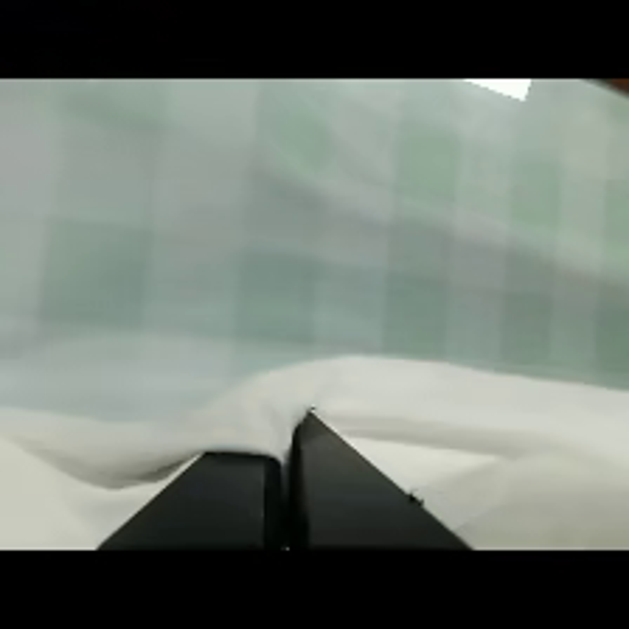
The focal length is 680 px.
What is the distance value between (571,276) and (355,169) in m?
0.15

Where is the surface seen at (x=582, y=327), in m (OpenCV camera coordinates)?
(0.169, 0.001, 0.394)

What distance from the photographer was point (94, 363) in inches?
10.36

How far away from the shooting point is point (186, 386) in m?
0.28

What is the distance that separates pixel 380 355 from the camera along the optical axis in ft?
1.07

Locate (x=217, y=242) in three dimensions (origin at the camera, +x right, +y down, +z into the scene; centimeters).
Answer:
(-3.2, -3.5, 28.8)

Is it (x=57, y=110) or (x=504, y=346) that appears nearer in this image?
(x=57, y=110)

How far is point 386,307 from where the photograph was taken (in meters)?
0.33

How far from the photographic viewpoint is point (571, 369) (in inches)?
15.38

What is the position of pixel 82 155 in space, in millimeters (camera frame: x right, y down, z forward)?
(-81, -66, 261)

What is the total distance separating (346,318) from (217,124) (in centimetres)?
10.5

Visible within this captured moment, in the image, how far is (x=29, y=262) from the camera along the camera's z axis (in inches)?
9.91

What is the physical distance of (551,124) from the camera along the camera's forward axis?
0.38 metres

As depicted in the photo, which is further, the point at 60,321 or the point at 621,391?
the point at 621,391

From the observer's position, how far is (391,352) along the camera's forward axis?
13.02 inches

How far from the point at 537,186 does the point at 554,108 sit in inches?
1.99

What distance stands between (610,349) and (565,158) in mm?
117

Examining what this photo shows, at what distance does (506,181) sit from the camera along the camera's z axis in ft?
1.19

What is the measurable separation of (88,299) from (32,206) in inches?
1.58

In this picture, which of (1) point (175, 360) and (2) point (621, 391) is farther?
(2) point (621, 391)

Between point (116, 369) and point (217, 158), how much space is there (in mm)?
98
